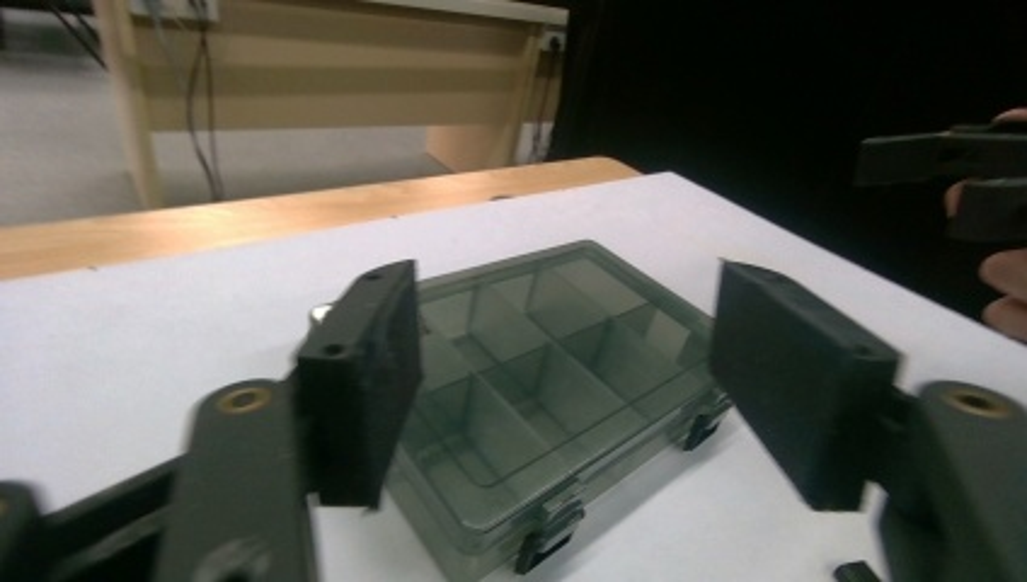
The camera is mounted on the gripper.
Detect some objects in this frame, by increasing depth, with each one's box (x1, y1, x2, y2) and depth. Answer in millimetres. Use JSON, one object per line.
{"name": "wooden desk", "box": [0, 160, 1027, 582], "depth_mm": 248}
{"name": "clear plastic compartment box", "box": [388, 242, 729, 580], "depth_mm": 271}
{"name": "wooden desk", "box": [0, 158, 639, 279], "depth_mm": 340}
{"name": "wooden desk", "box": [94, 0, 567, 209], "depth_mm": 1759}

